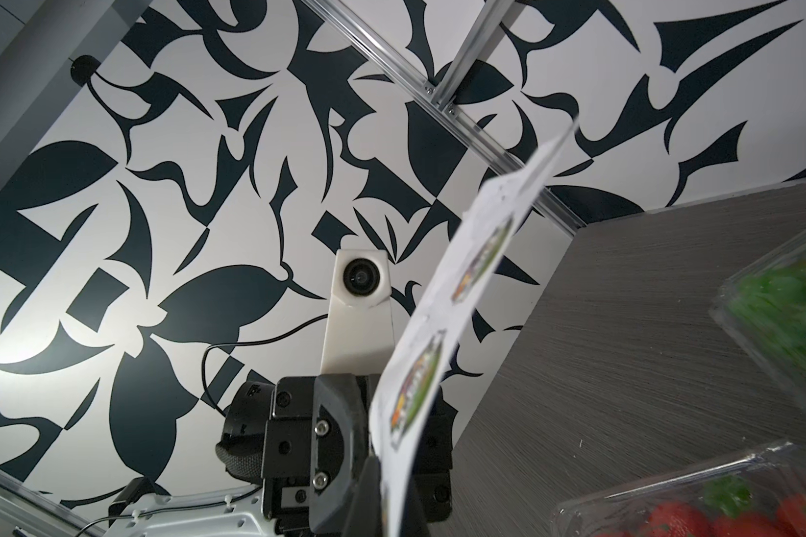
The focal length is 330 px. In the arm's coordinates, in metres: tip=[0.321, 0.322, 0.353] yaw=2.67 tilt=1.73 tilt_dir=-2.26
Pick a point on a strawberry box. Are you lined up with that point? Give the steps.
Strawberry box: pixel (760, 510)
Going straight down, the gripper lands: below the picture
Offset right in the picture: about 0.061 m
Offset up in the picture: about 0.109 m
Picture right, in the arm's axes = (cos(yaw), sin(yaw)) = (cos(2.67), sin(2.67)) = (-0.891, 0.454)
Picture up, in the arm's axes = (-sin(yaw), cos(yaw)) = (-0.454, -0.891)
Move = offset right * picture right + offset up * picture up = 0.061 * (-0.891, 0.454) + 0.109 * (-0.454, -0.891) = (-0.104, -0.069) m
New position = tip + move = (0.321, 0.322) + (-0.104, -0.069) = (0.217, 0.253) m
Length of the move = sqrt((-0.104)^2 + (-0.069)^2) = 0.125 m
Lined up (within 0.02 m)? 0.125 >= 0.02, so no
